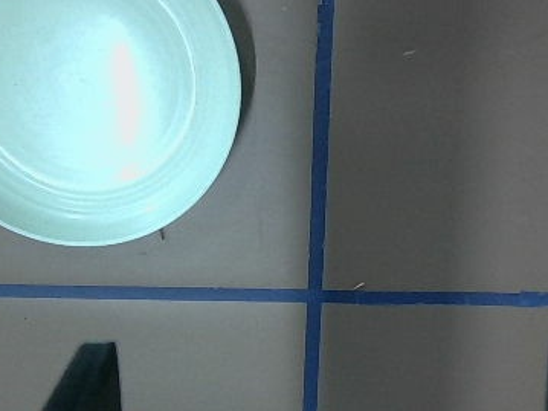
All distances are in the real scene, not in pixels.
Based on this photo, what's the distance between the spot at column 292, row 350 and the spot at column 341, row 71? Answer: 19 cm
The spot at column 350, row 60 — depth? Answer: 42 cm
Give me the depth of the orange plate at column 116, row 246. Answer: This photo doesn't show any orange plate.
